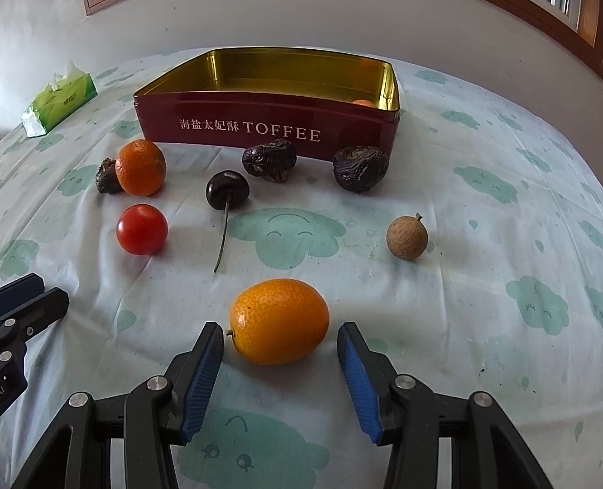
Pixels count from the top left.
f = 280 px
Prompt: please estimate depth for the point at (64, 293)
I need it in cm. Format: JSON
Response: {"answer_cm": 11.9}

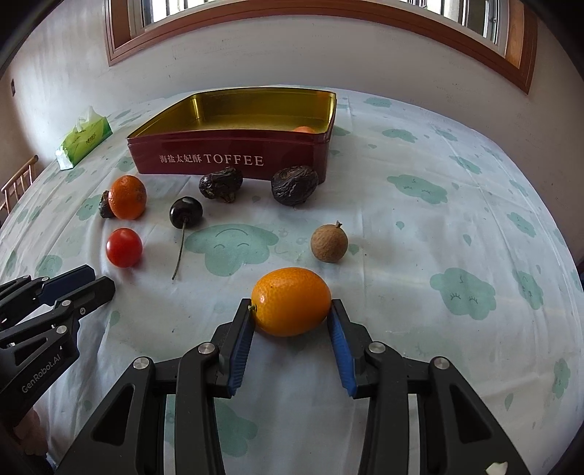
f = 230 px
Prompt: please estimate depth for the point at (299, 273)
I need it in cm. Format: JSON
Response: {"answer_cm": 11.1}

